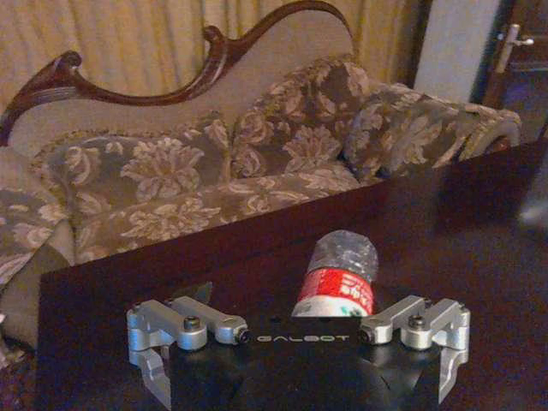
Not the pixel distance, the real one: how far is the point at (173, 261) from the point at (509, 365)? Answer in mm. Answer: Roughly 341 mm.
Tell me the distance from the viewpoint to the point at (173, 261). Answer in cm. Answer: It's about 38.7 cm away.
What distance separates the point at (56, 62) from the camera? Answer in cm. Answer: Roughly 120.4 cm from the viewpoint.
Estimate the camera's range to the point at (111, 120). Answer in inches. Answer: Looks like 51.4 in.
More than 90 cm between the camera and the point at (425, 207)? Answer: No.
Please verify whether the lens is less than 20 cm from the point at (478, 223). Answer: No.
